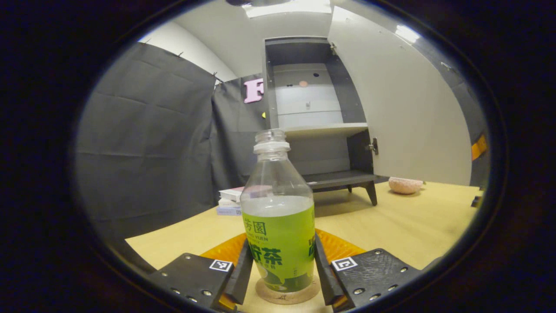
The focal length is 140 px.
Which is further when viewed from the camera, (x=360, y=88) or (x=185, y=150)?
(x=185, y=150)

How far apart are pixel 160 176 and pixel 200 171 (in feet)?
1.136

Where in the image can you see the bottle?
(278, 217)

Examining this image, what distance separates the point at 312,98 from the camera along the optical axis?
73.2cm

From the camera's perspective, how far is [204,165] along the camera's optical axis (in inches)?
39.84

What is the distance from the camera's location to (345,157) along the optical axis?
2.266 ft

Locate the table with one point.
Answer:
(404, 226)

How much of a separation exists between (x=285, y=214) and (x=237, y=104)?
1.342 metres

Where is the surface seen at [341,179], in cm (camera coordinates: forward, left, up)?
(46.0, -23.2, -8.3)

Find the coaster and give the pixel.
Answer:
(287, 295)

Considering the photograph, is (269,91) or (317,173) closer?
(269,91)

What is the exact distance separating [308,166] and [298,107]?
0.387 metres

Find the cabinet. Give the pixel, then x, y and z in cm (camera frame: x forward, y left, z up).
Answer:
[317, 117], at (72.5, -22.3, 26.6)

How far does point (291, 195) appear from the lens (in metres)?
0.098

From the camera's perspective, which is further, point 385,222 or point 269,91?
point 269,91

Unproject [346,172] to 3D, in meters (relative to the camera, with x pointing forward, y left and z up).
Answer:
(0.583, -0.317, -0.072)

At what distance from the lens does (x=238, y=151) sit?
109.1 cm

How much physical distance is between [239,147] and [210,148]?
0.282 meters

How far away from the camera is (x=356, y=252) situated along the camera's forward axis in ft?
0.239

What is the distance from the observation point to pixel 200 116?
41.78 inches

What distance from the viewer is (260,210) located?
9.1 cm
